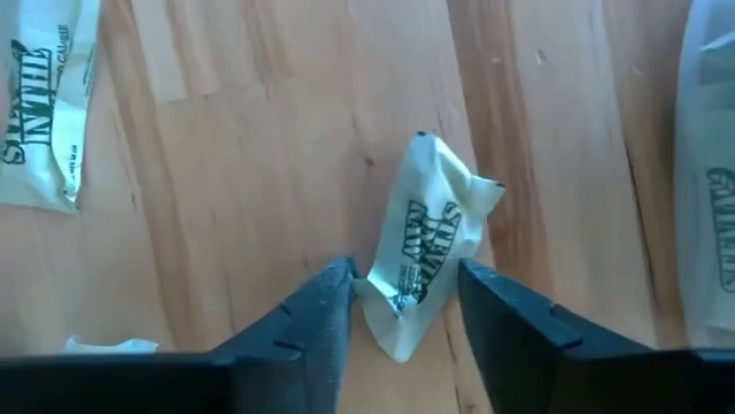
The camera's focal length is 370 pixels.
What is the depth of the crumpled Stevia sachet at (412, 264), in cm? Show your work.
True span ~ 5.1 cm
Opposite edges: (377, 341), (460, 160)
Apparent span = sqrt((460 - 377)**2 + (341 - 160)**2) = 199 px
Distance from the camera = focal length * true span / apparent span = 370 * 5.1 / 199 = 9.5 cm
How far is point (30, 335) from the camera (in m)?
0.10
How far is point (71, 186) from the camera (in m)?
0.10
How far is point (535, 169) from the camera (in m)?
0.10
